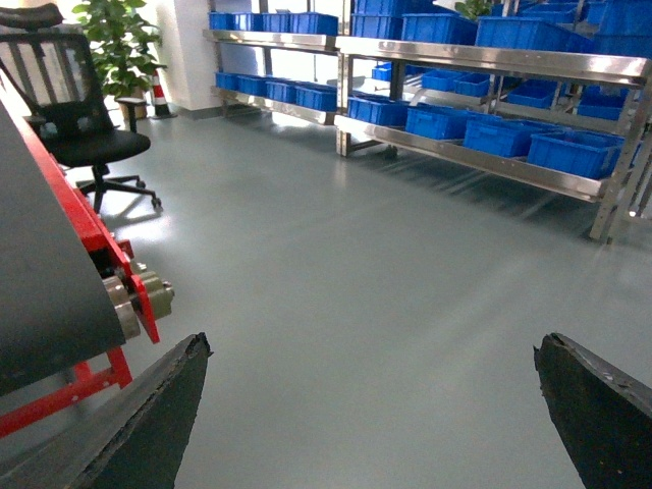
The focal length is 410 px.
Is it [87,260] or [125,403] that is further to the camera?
[87,260]

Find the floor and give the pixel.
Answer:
(356, 276)

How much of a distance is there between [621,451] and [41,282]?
58.1cm

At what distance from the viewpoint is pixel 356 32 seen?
9.209 ft

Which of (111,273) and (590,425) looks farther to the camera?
(111,273)

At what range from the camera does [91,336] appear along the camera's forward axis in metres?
0.47

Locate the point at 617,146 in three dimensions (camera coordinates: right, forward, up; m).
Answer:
(1.465, 2.102, 0.554)

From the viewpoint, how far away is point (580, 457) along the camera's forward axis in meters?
0.09

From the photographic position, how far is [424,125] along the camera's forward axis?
2.68 m

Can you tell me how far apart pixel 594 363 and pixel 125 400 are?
9.4cm

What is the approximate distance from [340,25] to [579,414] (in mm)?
3285

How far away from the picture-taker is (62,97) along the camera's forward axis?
232.6 cm

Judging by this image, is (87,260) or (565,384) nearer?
(565,384)

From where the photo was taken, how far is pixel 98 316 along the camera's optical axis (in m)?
0.47

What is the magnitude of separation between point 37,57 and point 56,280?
241.5cm

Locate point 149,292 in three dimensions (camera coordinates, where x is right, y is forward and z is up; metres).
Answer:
(-0.229, 0.507, -0.049)

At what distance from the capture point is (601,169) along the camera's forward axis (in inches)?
82.03

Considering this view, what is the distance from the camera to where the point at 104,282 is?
0.51 meters
